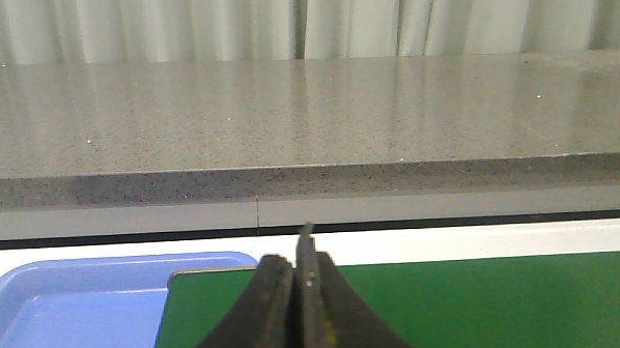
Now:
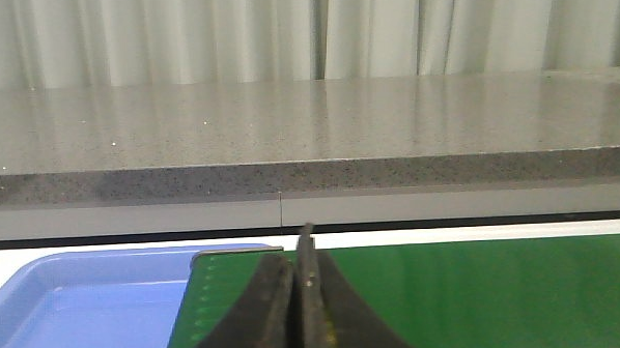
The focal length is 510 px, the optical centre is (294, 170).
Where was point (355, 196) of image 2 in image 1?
[330, 199]
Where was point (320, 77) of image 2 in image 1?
[300, 55]
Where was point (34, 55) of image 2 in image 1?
[3, 30]
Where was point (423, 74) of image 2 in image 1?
[403, 54]
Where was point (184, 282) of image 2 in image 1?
[162, 293]
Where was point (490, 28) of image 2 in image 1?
[471, 10]
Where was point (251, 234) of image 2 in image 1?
[228, 235]
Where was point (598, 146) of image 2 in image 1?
[566, 153]
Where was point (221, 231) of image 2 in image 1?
[198, 232]
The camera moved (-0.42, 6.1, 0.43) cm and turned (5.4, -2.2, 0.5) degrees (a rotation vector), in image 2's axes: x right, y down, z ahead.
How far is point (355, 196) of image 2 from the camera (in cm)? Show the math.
In image 1: (330, 199)
Lens distortion: small
Without the rotation = (330, 199) rotated by (-5.4, 2.2, -0.5) degrees = (351, 247)
Parallax in y = 247 - 196 = 51 px
Pixels from centre = 247 - 170 = 77 px
Depth = (focal length * move down - pixels from centre * move ahead) / parallax = (510 * 6.1 - 77 * 0.43) / 51 = (3111 - 33.11) / 51 = 3077.89 / 51 = 60.4 cm
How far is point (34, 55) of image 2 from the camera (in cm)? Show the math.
In image 1: (3, 30)
Lens distortion: small
Without the rotation = (3, 30) rotated by (-5.4, 2.2, -0.5) degrees = (33, 85)
Parallax in y = 85 - 55 = 30 px
Pixels from centre = 85 - 170 = -85 px
Depth = (focal length * move down - pixels from centre * move ahead) / parallax = (510 * 6.1 - (-85) * 0.43) / 30 = (3111 - (-36.55)) / 30 = 3147.55 / 30 = 104.9 cm
